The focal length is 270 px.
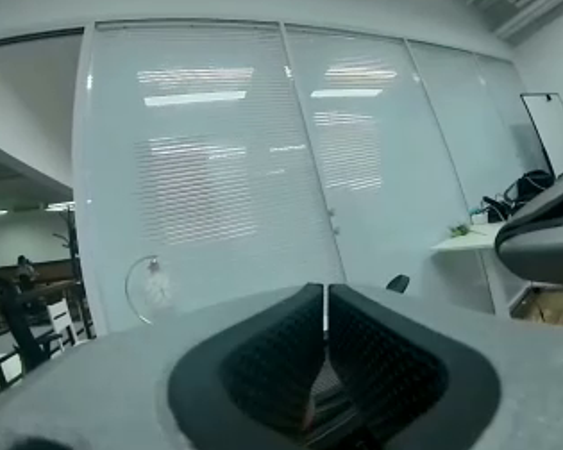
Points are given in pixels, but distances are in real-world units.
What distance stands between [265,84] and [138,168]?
0.75 metres

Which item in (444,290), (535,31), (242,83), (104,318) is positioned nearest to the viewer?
(104,318)

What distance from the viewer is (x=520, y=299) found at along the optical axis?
1691 millimetres

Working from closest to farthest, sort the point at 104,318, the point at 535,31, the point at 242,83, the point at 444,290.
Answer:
1. the point at 104,318
2. the point at 242,83
3. the point at 444,290
4. the point at 535,31

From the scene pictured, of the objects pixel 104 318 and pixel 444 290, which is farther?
pixel 444 290

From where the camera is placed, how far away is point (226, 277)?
3.868 ft

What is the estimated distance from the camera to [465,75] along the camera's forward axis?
70.20 inches

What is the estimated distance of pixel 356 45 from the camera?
1457 millimetres

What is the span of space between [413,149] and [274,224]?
3.293ft

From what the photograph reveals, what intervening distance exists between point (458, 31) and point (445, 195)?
1852 mm

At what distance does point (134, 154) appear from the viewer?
1.11 m

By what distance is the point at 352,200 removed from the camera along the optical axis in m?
1.35

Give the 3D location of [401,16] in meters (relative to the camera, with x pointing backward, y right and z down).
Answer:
(-1.614, 0.952, -1.667)

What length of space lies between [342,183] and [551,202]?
127.9 cm

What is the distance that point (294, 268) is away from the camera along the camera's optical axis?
1.25 metres

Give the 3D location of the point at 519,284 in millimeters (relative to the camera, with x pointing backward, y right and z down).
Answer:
(-1732, 1867, 598)

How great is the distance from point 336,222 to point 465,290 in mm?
1030

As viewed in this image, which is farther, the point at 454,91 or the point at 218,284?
the point at 454,91

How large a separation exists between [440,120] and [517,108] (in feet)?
4.88

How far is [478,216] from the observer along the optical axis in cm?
149.9

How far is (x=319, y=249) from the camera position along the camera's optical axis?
129.0cm

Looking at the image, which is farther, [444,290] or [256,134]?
[444,290]

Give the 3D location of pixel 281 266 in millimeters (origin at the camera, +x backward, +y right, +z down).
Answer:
(-1242, -1, 190)
